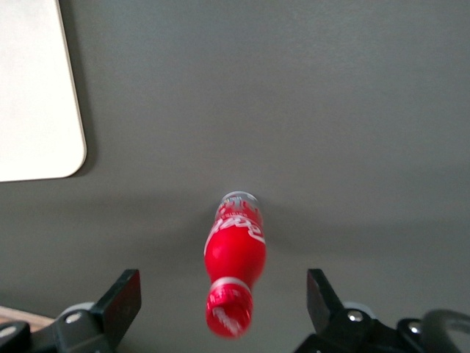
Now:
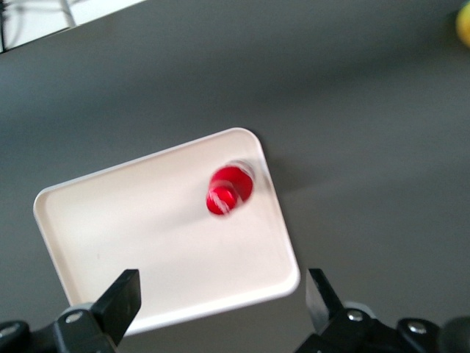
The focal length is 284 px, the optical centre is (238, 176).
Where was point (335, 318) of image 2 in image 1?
on the gripper
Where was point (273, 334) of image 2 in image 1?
[46, 232]
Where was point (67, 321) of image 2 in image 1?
on the gripper
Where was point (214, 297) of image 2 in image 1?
out of view
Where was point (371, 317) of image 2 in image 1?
on the gripper
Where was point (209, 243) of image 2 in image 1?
out of view
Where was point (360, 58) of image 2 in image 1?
out of view
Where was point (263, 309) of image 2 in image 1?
[34, 195]
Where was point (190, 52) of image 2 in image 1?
out of view
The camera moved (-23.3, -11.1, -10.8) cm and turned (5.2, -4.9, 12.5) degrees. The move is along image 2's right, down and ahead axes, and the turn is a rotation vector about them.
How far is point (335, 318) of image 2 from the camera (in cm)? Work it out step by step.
In image 1: it moves with the camera, so can't triangulate
Depth ~ 9.4 cm
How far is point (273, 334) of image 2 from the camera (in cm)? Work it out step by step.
In image 1: (46, 232)
Lens distortion: small
Without the rotation = (46, 232) rotated by (-5.2, 4.9, -12.5) degrees = (93, 293)
Shift in x = 93 - 273 = -180 px
Pixels from centre = 93 - 238 = -145 px
Depth = (focal length * move right - pixels from centre * move ahead) / shift = (284 * (-23.3) - (-145) * (-10.8)) / (-180) = (-6617.2 - 1566) / (-180) = -8183.2 / (-180) = 45.5 cm
